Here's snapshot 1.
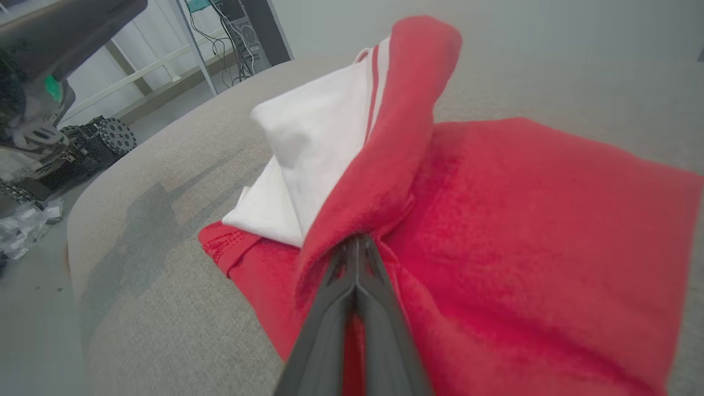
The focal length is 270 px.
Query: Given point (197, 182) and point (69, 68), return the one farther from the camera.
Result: point (197, 182)
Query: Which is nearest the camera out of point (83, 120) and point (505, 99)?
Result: point (505, 99)
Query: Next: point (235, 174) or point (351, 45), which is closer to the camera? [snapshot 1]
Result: point (235, 174)
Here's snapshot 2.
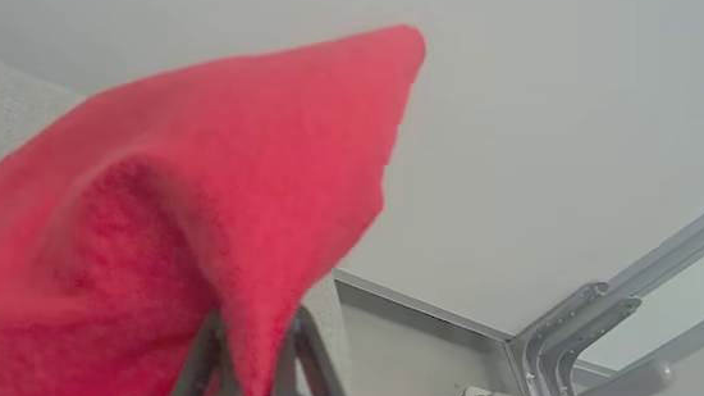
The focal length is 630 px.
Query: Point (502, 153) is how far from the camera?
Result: ~758mm
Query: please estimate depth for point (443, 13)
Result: ~642mm
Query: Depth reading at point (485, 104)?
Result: ~714mm
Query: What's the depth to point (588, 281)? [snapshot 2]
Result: ~919mm
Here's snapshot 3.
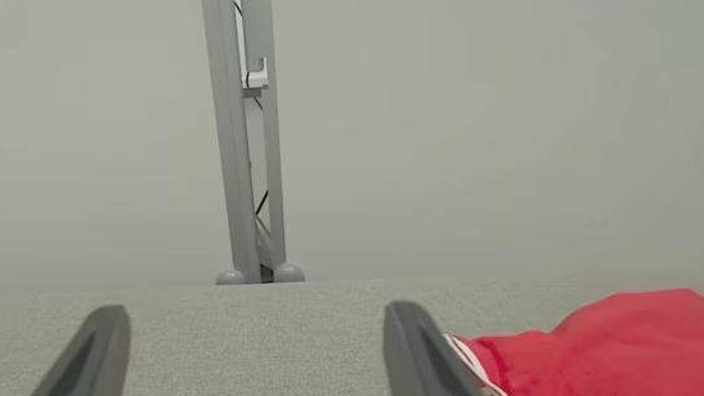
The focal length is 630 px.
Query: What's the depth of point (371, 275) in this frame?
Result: ~829mm
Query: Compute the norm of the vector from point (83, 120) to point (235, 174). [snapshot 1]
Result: ~2387mm
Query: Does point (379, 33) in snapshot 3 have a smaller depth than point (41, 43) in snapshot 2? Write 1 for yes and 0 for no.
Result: 0
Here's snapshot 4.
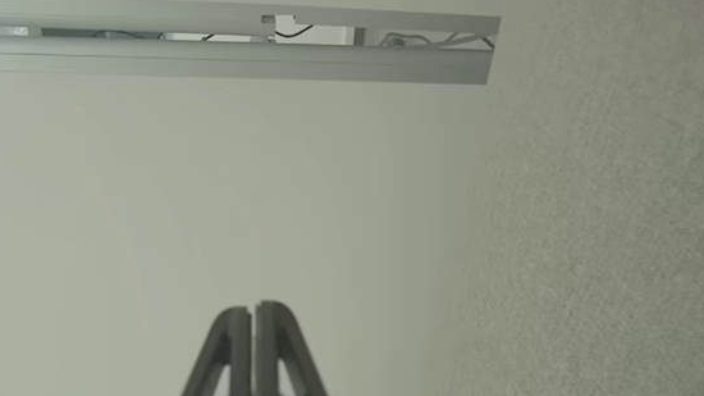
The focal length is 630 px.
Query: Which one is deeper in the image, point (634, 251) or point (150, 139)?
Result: point (150, 139)
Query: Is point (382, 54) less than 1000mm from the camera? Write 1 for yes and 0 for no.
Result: 1
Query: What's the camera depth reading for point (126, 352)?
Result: ~810mm
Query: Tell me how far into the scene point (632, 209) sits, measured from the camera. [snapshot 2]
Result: ~836mm
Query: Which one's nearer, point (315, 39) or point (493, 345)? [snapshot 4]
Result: point (493, 345)
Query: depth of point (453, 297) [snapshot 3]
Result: ~487mm
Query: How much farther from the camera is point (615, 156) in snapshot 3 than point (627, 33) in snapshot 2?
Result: 113mm
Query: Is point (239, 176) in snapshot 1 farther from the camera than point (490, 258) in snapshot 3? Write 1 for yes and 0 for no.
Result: 0
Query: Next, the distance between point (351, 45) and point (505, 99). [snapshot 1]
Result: ~653mm
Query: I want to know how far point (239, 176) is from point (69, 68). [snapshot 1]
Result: ~130mm
